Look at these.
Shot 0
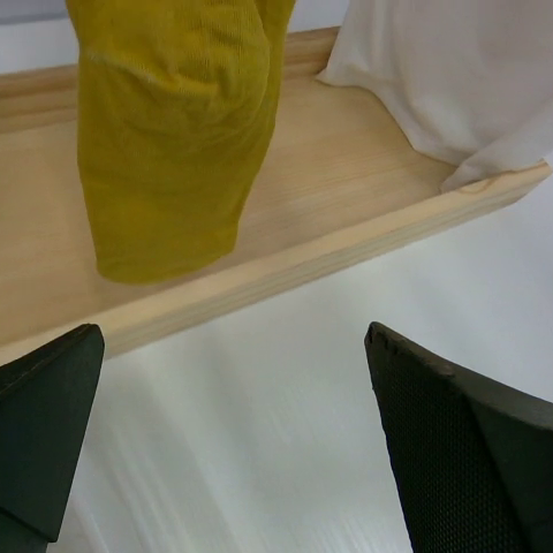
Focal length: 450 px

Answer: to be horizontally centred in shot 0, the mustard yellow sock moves right.
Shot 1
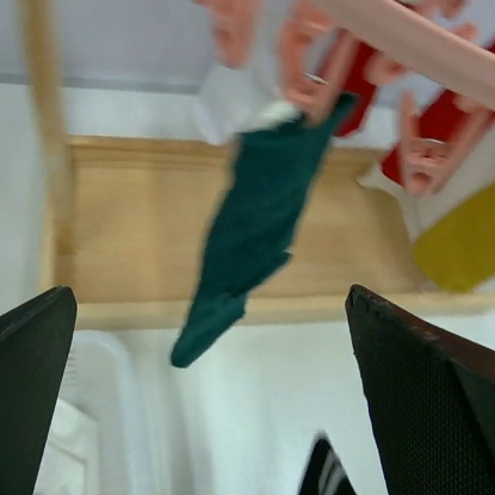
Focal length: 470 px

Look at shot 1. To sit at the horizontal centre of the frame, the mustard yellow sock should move left.
